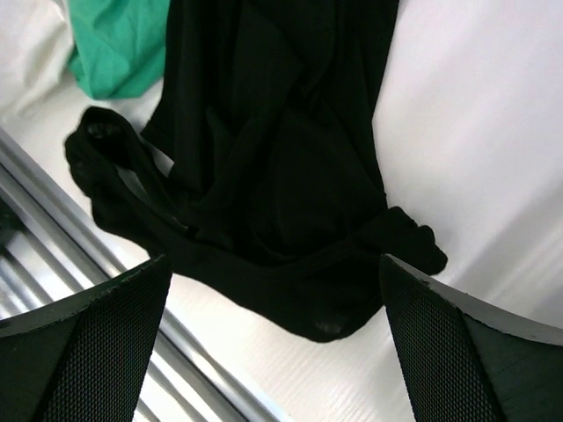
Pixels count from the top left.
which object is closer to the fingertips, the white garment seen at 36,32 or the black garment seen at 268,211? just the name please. The black garment.
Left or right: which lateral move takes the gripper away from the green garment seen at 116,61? Right.
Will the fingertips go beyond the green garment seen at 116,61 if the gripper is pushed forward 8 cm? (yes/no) No.
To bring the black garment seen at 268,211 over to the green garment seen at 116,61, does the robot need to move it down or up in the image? Up.
